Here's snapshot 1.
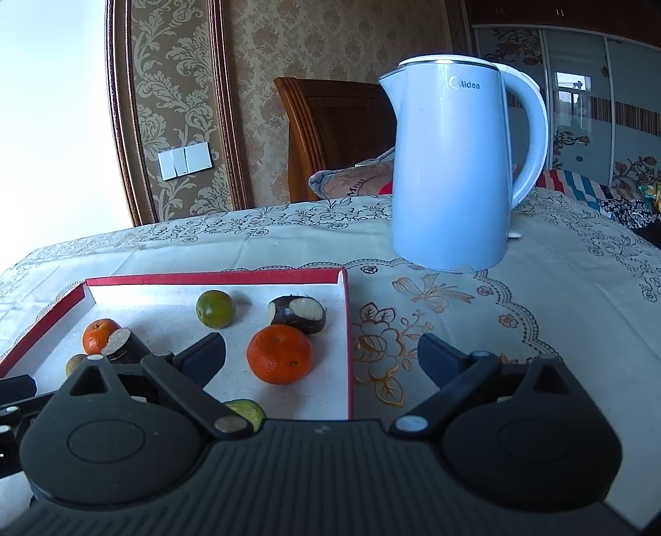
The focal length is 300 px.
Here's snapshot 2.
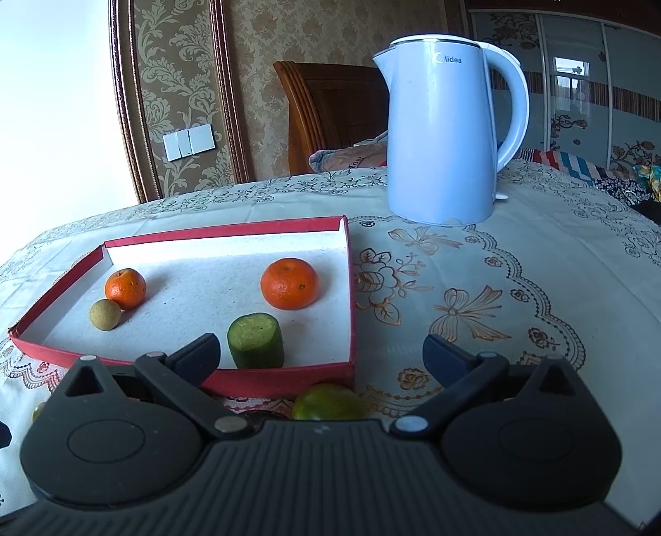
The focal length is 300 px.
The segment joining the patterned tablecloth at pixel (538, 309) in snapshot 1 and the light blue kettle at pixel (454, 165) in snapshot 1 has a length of 16.4cm.
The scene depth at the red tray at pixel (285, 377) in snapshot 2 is 14.8cm.
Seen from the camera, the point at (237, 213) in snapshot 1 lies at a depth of 58.2cm.
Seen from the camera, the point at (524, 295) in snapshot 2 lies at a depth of 21.6cm.
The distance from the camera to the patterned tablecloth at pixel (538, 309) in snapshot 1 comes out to 23.3cm.
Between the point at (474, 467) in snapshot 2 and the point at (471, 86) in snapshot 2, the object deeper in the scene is the point at (471, 86) in snapshot 2.
